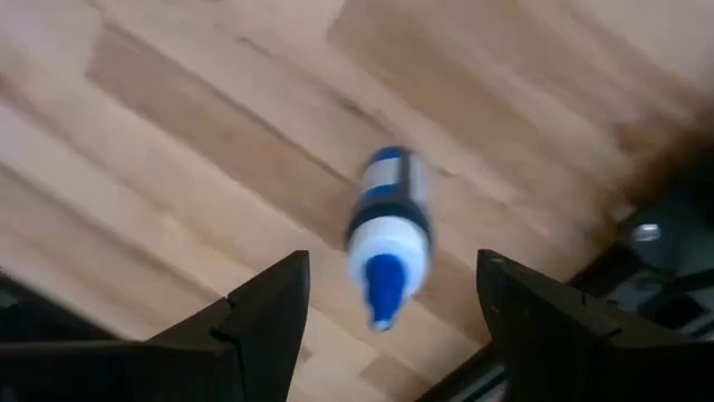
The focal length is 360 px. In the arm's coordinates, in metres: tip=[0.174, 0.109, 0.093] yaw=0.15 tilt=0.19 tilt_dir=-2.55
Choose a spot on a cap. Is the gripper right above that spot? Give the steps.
Cap: at (385, 274)
Going straight down, the gripper lands at: (397, 244)
Offset right in the image: about -0.003 m
Offset up in the image: about -0.007 m
Image right, in the arm's axes = (cos(yaw), sin(yaw)) = (cos(0.15), sin(0.15)) = (0.989, 0.149)
Image up, in the arm's axes = (-sin(yaw), cos(yaw)) = (-0.149, 0.989)
Move = offset right * image right + offset up * image up = -0.003 * (0.989, 0.149) + (-0.007) * (-0.149, 0.989) = (-0.002, -0.007) m
Goal = tip + move = (0.174, 0.109) + (-0.002, -0.007) = (0.172, 0.102) m
Distance to move = sqrt((-0.002)^2 + (-0.007)^2) = 0.007 m
Lined up (within 0.02 m)? 0.007 < 0.02, so yes
